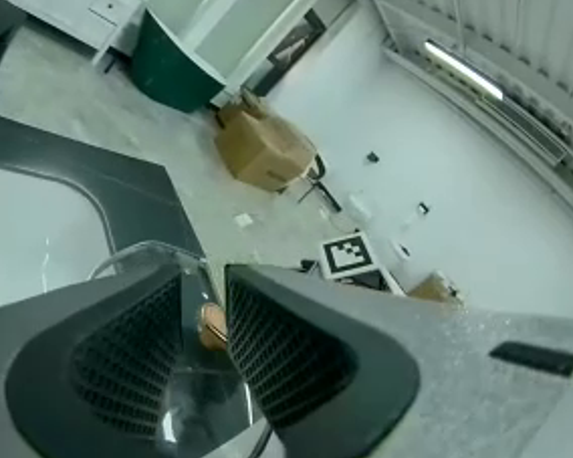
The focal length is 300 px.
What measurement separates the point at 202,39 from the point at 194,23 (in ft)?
0.74

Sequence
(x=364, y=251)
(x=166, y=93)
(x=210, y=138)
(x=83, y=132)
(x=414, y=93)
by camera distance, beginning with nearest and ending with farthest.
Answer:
(x=364, y=251) → (x=83, y=132) → (x=166, y=93) → (x=210, y=138) → (x=414, y=93)

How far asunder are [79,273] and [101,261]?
36 mm

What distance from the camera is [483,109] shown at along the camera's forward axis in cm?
389.1

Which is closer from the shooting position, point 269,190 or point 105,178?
point 105,178

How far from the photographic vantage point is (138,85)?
2461 millimetres

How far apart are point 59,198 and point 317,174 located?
11.543 ft

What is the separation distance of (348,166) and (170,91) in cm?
341.7

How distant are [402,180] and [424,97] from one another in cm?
136.4

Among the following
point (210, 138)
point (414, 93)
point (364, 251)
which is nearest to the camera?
point (364, 251)

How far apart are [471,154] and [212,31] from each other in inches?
157.61

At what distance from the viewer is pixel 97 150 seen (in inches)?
18.21

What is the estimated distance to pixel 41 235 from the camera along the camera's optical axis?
1.062 feet

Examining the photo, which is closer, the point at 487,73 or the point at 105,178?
the point at 105,178

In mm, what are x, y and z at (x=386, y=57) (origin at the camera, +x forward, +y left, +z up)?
(4831, -1913, 2844)

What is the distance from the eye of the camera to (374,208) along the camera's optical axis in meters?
4.93

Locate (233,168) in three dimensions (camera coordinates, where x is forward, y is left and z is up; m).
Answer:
(2.970, 0.519, 0.585)

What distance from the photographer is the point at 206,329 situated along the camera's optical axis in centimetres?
36.2

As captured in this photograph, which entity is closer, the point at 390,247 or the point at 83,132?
the point at 83,132

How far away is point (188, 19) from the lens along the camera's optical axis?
2715mm

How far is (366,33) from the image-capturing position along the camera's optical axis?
4258 mm

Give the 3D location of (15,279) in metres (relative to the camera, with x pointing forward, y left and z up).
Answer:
(0.278, 0.299, -0.085)

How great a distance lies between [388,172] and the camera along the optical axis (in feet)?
16.04
